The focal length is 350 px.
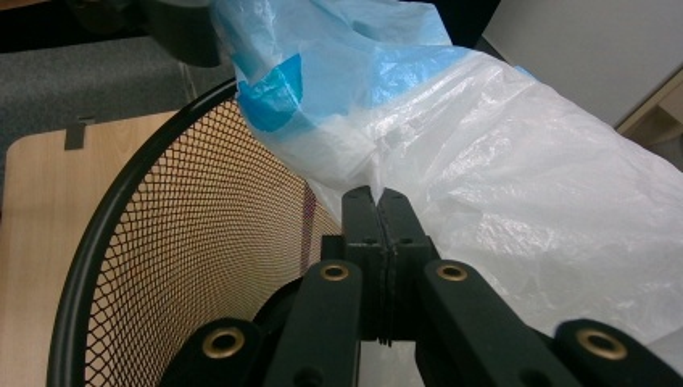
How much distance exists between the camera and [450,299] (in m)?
0.060

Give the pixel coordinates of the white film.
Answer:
(501, 162)

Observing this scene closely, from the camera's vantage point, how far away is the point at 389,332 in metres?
0.079

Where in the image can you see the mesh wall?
[184,234]

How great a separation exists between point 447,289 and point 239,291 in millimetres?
344

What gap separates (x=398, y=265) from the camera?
0.077 m

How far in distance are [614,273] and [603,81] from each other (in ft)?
4.968

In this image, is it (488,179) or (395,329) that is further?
(488,179)

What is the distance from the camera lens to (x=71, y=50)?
4.569 feet

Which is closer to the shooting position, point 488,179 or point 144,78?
point 488,179

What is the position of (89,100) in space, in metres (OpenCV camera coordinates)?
(-0.913, -0.336, 1.263)

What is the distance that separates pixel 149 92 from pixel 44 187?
1062mm

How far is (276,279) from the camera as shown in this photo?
0.383 metres

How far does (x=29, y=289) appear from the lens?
34.4cm

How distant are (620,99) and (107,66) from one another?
1.929 metres

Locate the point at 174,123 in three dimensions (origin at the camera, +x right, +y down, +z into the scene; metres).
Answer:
(-0.057, -0.024, 0.121)

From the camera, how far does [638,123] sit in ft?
4.107

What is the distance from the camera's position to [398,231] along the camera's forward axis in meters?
0.083

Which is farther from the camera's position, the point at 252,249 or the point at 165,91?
the point at 165,91
